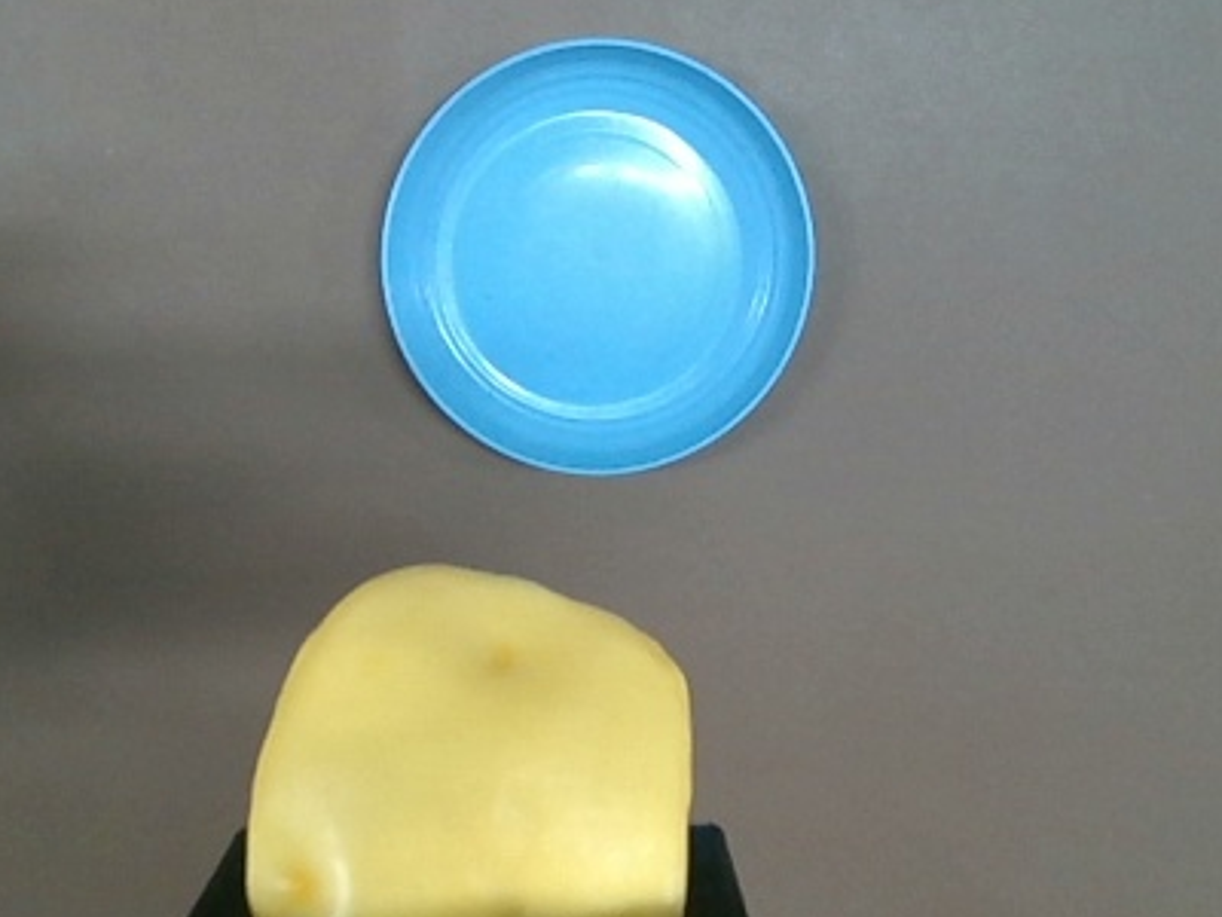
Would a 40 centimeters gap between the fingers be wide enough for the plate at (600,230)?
yes

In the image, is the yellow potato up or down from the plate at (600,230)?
down

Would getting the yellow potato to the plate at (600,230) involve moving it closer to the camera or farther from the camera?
farther

